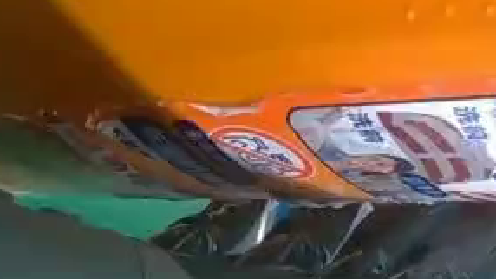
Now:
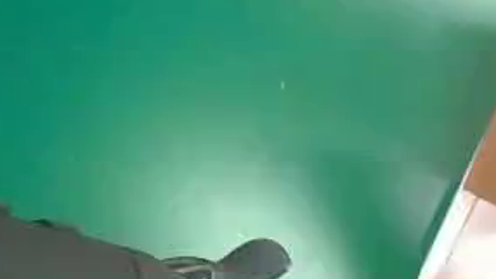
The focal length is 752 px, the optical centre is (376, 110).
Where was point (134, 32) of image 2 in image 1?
out of view
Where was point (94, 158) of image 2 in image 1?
out of view
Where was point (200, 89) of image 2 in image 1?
out of view
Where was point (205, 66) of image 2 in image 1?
out of view
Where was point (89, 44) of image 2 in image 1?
out of view
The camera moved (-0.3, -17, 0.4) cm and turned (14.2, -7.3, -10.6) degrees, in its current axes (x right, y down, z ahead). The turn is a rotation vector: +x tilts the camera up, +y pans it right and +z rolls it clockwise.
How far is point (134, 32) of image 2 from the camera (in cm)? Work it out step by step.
Same point in image 1: out of view, so can't triangulate
Depth by eye ≈ 33.5 cm
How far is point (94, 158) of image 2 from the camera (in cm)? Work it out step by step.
Same point in image 1: out of view, so can't triangulate
Depth by eye ≈ 34.5 cm
